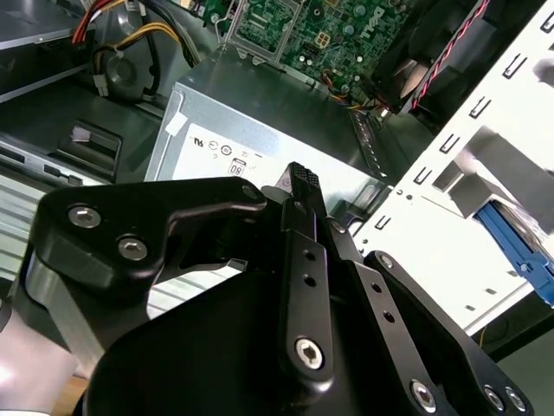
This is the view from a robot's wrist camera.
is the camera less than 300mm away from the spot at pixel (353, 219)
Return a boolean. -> true
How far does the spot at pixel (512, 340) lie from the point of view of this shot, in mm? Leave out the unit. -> 1767
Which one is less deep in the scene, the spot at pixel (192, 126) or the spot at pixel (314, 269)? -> spot at pixel (314, 269)
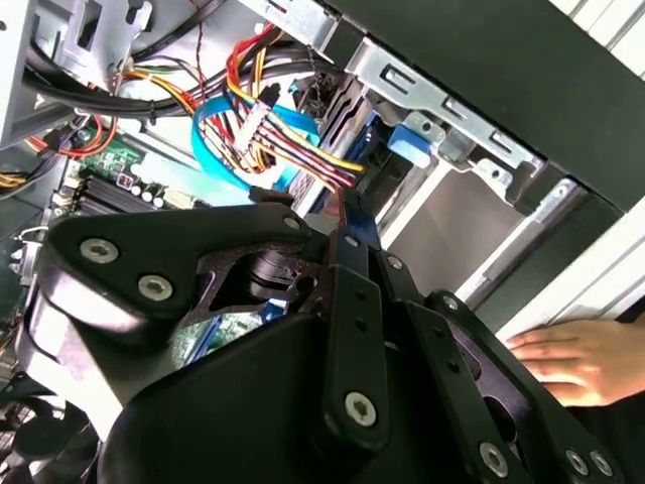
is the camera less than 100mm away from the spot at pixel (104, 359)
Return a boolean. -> true
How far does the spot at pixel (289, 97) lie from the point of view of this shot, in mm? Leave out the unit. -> 295
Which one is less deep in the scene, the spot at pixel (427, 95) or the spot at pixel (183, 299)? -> spot at pixel (183, 299)
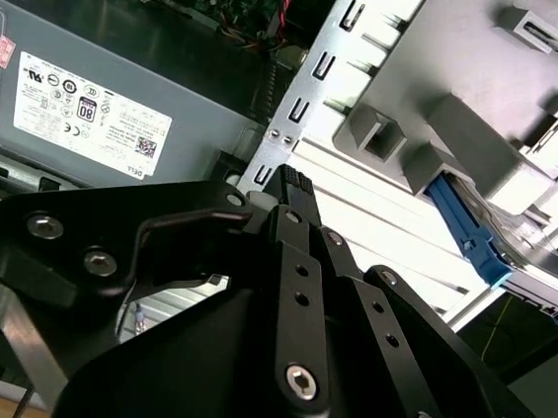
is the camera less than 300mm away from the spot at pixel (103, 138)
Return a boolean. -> true
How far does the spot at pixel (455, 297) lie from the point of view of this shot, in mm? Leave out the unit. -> 476
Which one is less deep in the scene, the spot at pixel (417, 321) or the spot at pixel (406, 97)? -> spot at pixel (417, 321)
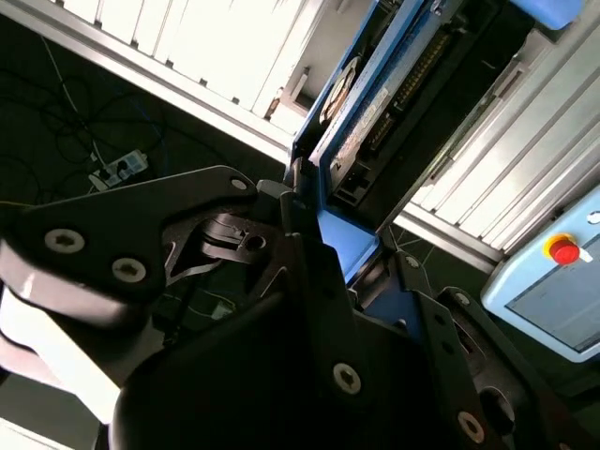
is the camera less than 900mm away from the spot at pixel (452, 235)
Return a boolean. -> true
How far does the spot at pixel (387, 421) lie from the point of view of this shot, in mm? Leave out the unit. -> 69
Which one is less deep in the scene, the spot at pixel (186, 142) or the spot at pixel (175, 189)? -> spot at pixel (175, 189)
